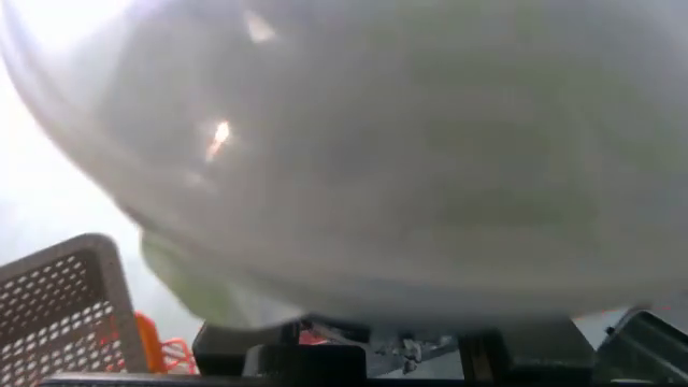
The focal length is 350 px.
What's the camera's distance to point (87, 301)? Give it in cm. 36.6
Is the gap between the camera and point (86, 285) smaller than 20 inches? Yes.
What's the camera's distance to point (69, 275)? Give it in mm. 356
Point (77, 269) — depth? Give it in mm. 360
